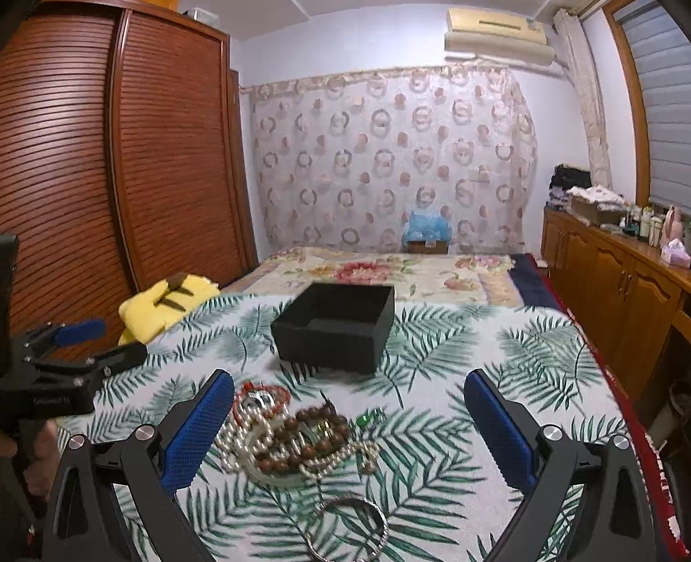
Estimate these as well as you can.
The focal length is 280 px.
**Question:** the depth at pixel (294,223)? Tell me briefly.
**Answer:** 2.39 m.

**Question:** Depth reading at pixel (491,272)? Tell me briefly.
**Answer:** Approximately 1.24 m.

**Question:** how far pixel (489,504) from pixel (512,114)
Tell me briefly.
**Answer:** Around 2.35 m.

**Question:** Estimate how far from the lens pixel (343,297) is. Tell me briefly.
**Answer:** 0.42 m.

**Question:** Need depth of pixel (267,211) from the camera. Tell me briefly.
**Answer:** Looks like 2.40 m.

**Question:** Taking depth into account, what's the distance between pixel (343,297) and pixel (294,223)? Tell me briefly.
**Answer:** ~2.08 m

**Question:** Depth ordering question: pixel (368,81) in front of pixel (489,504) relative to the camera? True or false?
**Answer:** false

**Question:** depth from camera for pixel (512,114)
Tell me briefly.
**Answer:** It's 1.60 m away.

